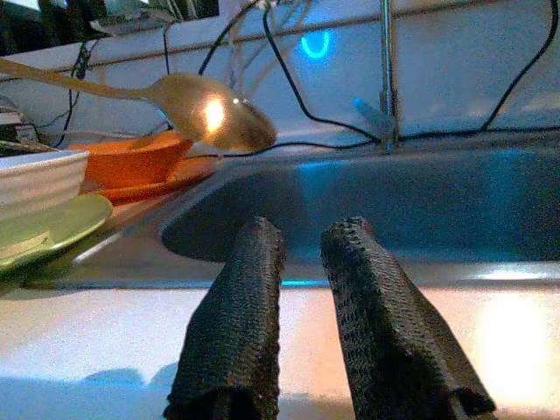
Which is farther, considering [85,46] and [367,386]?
[85,46]

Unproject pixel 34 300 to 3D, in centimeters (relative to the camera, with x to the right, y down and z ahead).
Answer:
(-14.6, 5.7, 20.7)

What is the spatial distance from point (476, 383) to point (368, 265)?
0.027 m

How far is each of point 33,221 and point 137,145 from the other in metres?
0.306

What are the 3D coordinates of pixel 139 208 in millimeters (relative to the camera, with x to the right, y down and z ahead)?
(-149, 4, 373)

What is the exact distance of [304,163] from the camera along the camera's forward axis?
53.1cm

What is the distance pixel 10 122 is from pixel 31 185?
1.803 feet

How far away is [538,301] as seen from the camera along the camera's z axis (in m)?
0.145

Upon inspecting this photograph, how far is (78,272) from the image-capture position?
9.02 inches

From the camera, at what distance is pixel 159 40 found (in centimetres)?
58.4

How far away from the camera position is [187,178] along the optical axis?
443 millimetres

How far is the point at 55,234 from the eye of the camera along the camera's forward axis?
26.5 cm

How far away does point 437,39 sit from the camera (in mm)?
515

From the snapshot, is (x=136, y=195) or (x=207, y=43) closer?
(x=136, y=195)

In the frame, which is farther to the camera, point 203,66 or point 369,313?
point 203,66

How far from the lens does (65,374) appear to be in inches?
5.73

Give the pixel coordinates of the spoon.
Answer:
[213, 117]

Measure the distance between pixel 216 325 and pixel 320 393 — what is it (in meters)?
0.069
